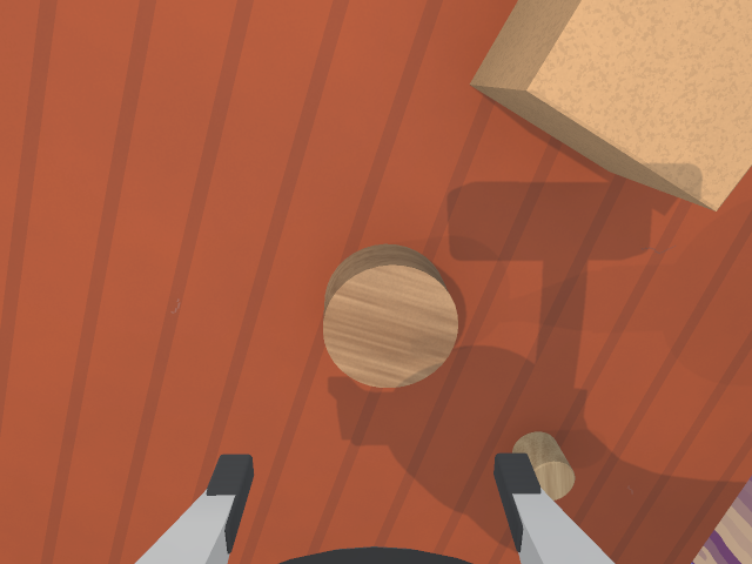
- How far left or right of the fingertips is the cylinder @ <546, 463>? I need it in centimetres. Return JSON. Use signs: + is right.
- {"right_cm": 6.7}
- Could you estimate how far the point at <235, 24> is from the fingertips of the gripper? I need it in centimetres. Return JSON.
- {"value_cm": 13.6}
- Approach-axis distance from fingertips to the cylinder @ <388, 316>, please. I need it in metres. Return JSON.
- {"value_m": 0.055}
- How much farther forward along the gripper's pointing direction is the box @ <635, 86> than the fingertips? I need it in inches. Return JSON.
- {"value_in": 0.8}
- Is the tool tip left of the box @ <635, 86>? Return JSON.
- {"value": true}
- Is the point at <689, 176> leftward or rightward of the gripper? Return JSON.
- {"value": "right"}
